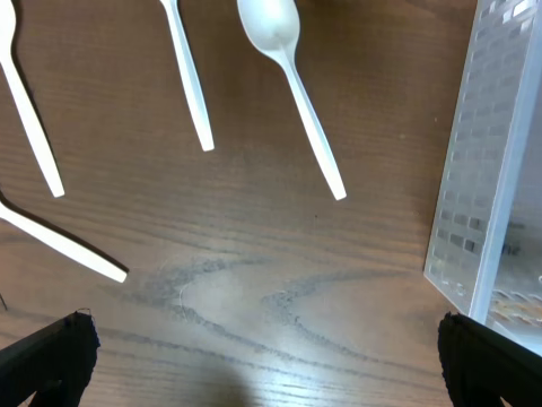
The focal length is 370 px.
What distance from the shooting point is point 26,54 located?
25.1cm

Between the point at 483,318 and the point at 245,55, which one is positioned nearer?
the point at 483,318

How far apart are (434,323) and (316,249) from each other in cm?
10.9

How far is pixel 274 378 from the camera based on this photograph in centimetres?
28.3

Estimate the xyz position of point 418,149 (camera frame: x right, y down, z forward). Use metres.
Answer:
(0.107, -0.039, 0.267)

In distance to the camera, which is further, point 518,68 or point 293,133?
point 293,133

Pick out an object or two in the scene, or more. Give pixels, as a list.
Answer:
- clear container (532, 180)

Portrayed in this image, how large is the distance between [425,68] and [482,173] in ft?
0.31

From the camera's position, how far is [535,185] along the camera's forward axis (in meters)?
0.27

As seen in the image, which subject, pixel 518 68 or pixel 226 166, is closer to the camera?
pixel 518 68

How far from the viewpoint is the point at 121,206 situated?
0.869 ft

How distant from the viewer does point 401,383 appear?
28.7cm

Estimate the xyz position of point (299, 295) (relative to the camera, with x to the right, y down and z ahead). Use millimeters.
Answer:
(21, 69, 276)

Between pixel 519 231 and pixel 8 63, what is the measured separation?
15.26 inches

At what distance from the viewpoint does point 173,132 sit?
26.0 centimetres

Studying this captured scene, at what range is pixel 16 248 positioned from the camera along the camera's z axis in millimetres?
266

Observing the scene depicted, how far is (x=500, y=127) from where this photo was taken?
0.19 meters

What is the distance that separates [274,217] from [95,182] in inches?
5.22
